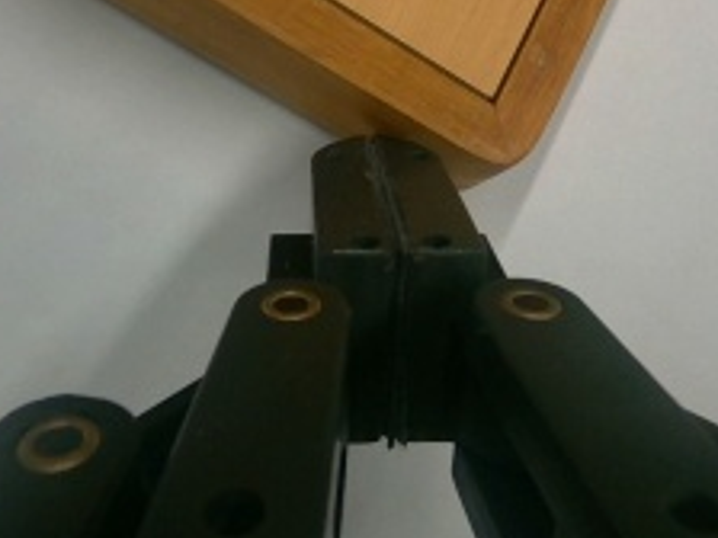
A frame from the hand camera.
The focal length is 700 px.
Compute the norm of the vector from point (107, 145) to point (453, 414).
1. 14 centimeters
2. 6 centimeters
2.

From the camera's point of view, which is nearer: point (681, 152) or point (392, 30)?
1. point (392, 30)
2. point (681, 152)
1.

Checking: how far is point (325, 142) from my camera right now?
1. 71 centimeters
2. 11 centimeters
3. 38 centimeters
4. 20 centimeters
2.

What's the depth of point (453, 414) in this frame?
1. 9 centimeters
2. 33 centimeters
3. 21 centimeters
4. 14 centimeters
1.

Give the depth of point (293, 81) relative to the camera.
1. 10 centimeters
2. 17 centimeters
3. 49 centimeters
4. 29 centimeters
1.

